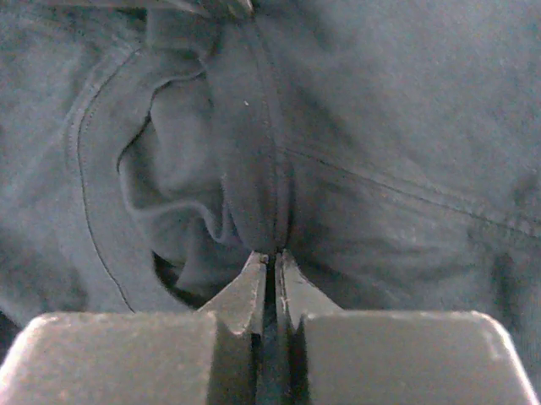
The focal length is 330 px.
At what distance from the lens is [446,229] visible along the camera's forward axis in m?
0.130

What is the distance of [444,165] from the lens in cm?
12.9

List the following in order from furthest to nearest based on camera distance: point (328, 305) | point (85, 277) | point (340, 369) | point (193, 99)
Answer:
point (85, 277) → point (193, 99) → point (328, 305) → point (340, 369)

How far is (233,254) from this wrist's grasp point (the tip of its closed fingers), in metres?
0.017

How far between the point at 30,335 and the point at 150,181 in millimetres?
129

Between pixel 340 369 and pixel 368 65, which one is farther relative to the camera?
pixel 368 65

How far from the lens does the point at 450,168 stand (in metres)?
0.129

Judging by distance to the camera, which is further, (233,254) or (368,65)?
(233,254)

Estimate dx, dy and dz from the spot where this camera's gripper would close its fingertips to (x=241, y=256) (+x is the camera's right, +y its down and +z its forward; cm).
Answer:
(-1.3, 0.0, 0.0)

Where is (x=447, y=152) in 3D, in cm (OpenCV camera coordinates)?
(6.7, -2.0, 12.9)

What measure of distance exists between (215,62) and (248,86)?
0.020m

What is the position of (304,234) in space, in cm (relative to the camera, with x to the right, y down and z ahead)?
(1.3, 1.3, 14.3)

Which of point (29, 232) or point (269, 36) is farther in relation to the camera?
point (29, 232)

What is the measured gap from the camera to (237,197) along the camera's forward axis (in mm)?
142

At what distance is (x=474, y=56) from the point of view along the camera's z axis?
124 millimetres

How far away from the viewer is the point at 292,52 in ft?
0.443

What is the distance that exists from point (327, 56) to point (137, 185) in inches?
4.00

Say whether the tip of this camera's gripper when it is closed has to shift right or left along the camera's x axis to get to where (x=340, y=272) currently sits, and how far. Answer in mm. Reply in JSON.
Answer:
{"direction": "right", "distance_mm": 30}

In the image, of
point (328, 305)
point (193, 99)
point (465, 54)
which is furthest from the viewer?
point (193, 99)

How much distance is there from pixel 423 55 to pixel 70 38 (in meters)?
0.166

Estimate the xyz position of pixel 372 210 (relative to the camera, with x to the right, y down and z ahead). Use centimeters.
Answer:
(3.9, 0.2, 13.2)

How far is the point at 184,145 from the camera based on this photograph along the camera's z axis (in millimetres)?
150

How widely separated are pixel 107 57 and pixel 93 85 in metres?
0.015

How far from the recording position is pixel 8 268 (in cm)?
17.9

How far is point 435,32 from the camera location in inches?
4.91

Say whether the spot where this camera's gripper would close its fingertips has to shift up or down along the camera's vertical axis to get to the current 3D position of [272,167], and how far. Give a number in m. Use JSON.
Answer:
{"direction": "up", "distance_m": 0.039}

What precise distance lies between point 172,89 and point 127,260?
0.086m
